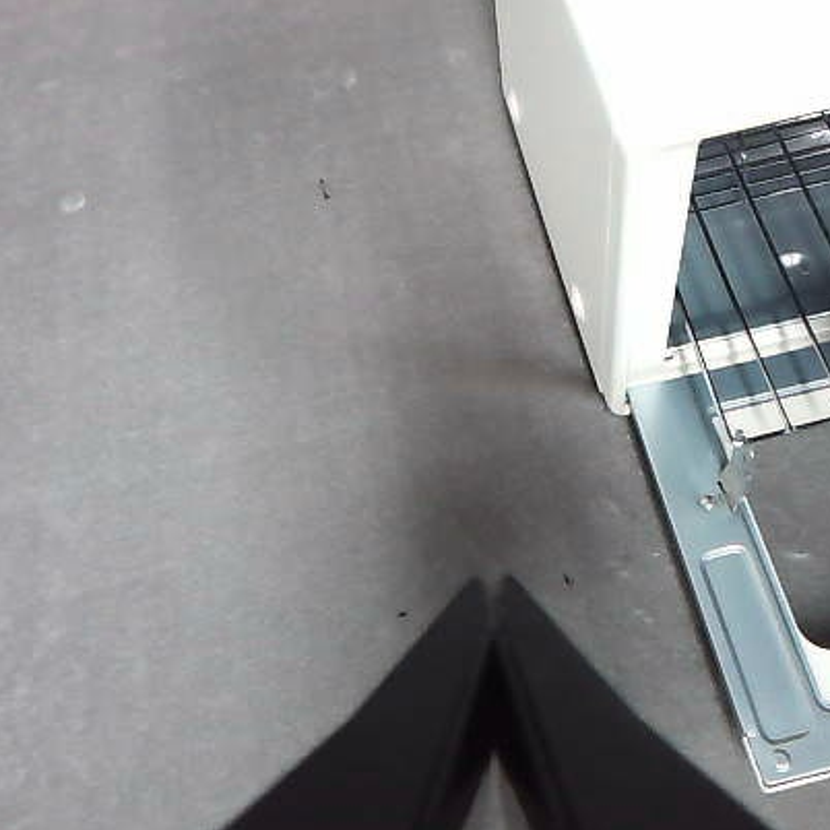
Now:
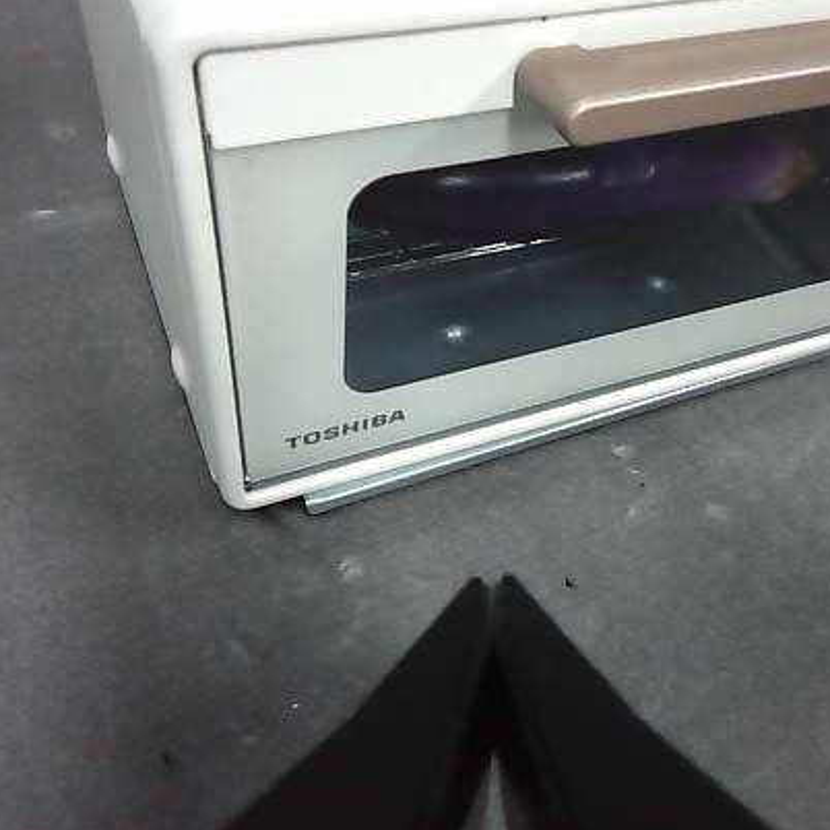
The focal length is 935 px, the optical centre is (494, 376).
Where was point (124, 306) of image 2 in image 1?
[516, 222]
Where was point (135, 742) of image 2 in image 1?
[545, 566]
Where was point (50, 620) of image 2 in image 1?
[482, 473]
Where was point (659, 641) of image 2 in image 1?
out of view
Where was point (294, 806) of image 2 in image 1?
on the gripper
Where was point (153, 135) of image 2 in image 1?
[605, 179]
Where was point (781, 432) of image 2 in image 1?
out of view
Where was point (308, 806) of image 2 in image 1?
on the gripper
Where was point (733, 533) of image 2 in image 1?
out of view
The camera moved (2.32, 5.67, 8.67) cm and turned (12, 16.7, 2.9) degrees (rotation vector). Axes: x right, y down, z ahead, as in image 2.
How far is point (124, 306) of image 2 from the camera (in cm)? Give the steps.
Same point in image 1: (516, 222)
Lens distortion: small
Corrected for the turn = (516, 222) rotated by (-12, -16.7, -2.9) degrees = (235, 425)
Disparity in y = 425 - 306 = 119 px
Pixels from centre = 425 - 376 = 49 px
Depth = (focal length * move down - pixels from centre * move ahead) / disparity = (935 * 5.67 - 49 * 8.67) / 119 = (5301.45 - 424.83) / 119 = 4876.62 / 119 = 41.0 cm
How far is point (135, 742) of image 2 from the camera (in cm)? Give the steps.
Same point in image 1: (545, 566)
Lens distortion: small
Corrected for the turn = (545, 566) rotated by (-12, -16.7, -2.9) degrees = (277, 796)
Disparity in x = 277 - 135 = 142 px
Pixels from centre = 277 - 494 = -217 px
Depth = (focal length * move right - pixels from centre * move ahead) / disparity = (935 * 2.32 - (-217) * 8.67) / 142 = (2169.2 - (-1881.39)) / 142 = 4050.59 / 142 = 28.5 cm
